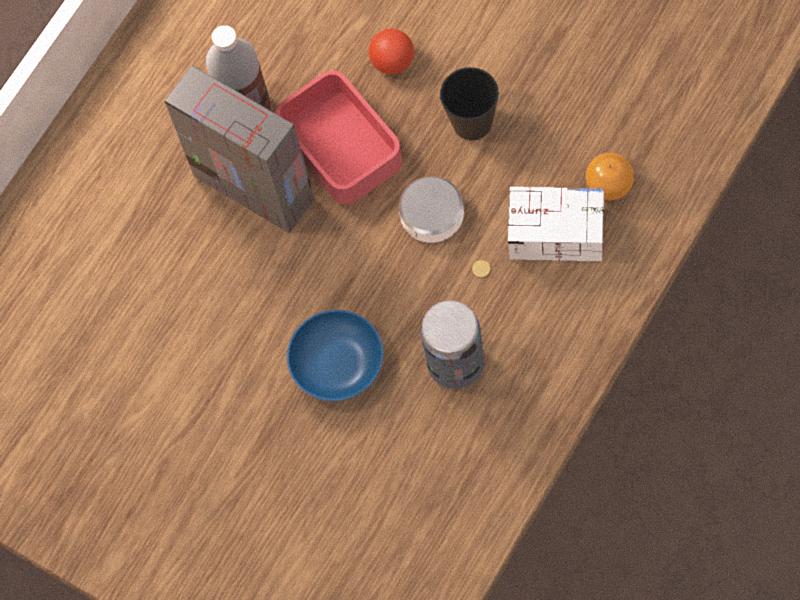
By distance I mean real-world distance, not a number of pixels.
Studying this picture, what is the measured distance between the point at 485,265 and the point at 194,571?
553 millimetres

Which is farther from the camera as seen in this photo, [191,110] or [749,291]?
[749,291]

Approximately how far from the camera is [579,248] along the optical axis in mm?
2901

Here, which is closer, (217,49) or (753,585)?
(217,49)

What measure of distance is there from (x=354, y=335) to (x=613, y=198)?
38.7 cm

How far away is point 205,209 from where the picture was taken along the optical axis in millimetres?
3012

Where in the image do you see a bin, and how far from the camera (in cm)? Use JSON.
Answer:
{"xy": [341, 137], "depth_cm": 303.2}

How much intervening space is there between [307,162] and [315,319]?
230 mm

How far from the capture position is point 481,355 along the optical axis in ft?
9.324

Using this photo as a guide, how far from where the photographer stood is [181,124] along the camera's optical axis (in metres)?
2.861

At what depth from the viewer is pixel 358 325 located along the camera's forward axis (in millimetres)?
2911

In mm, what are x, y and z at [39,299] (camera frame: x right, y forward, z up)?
(-482, 2982, 1)

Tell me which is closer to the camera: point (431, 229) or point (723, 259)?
point (431, 229)

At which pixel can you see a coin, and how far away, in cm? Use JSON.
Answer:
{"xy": [481, 268], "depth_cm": 294.5}

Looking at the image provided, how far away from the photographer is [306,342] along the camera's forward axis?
9.563 feet

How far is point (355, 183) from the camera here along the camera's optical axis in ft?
9.687

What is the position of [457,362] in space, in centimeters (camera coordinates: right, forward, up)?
(7.2, 279.2, -7.8)

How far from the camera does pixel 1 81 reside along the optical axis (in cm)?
387.5

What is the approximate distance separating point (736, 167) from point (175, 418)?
815 mm
